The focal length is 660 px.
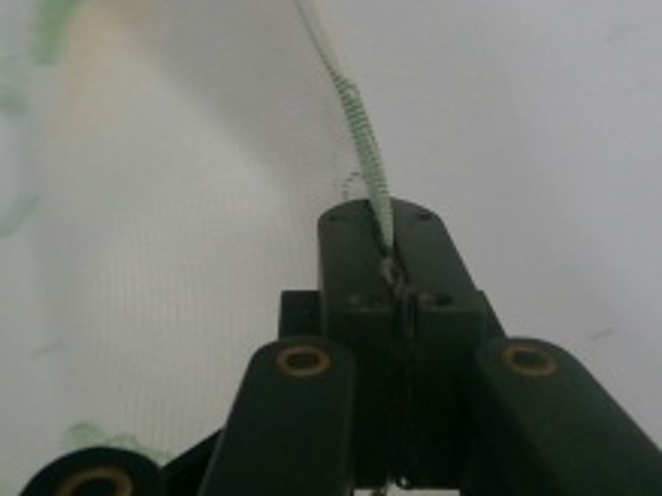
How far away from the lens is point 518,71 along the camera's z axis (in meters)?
0.206

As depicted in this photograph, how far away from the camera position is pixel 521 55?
0.684 ft

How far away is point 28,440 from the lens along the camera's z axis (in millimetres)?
167

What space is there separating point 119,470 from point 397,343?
0.036m

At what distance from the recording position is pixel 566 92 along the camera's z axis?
205mm

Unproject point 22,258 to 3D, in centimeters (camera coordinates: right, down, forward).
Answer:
(-8.6, 0.3, 18.1)

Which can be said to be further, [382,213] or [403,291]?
[382,213]

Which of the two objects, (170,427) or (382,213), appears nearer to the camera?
(382,213)

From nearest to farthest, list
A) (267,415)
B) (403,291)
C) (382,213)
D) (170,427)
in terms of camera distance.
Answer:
(267,415)
(403,291)
(382,213)
(170,427)

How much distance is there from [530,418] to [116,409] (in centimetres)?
13.4

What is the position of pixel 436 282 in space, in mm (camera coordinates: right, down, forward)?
(14, 4, 85)

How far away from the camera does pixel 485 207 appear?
189 mm

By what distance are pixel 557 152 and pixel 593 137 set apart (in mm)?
13

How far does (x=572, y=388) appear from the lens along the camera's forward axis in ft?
0.224

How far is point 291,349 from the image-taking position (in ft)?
0.244

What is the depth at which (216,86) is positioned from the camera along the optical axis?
20.7 centimetres

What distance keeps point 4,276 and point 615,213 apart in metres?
0.173

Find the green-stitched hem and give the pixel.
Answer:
[355, 113]
